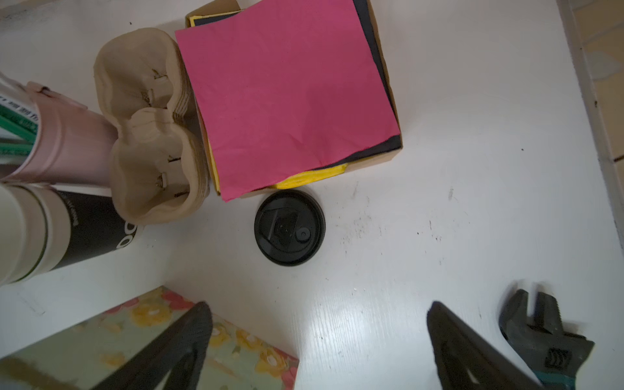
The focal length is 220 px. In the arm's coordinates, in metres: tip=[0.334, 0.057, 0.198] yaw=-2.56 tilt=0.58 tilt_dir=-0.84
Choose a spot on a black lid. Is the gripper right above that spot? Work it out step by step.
Black lid: pixel (289, 226)
Where the gripper would land: (331, 248)
Gap right in the picture ≈ -0.048 m
Gap up in the picture ≈ 0.027 m
Picture right, in the arm's axes = (cos(yaw), sin(yaw)) = (cos(-2.56), sin(-2.56)) = (-0.836, -0.549)
Picture up, in the arm's axes = (-sin(yaw), cos(yaw)) = (0.549, -0.836)
Move = gap right * picture right + gap up * picture up = -0.048 * (-0.836, -0.549) + 0.027 * (0.549, -0.836) = (0.055, 0.004) m
New position = tip + move = (0.334, 0.057) + (0.055, 0.004) = (0.389, 0.061) m
Length of the move = sqrt(0.055^2 + 0.004^2) = 0.055 m
Lined up (within 0.02 m)? 0.055 >= 0.02, so no
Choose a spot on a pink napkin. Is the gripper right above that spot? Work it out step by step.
Pink napkin: pixel (295, 107)
Where the gripper would land: (331, 248)
Gap right in the picture ≈ -0.036 m
Gap up in the picture ≈ 0.151 m
Picture right, in the arm's axes = (cos(yaw), sin(yaw)) = (cos(-2.56), sin(-2.56)) = (-0.836, -0.549)
Picture up, in the arm's axes = (-sin(yaw), cos(yaw)) = (0.549, -0.836)
Move = gap right * picture right + gap up * picture up = -0.036 * (-0.836, -0.549) + 0.151 * (0.549, -0.836) = (0.113, -0.106) m
New position = tip + move = (0.334, 0.057) + (0.113, -0.106) = (0.447, -0.049) m
Length of the move = sqrt(0.113^2 + (-0.106)^2) = 0.155 m
Lined up (within 0.02 m)? 0.155 >= 0.02, so no
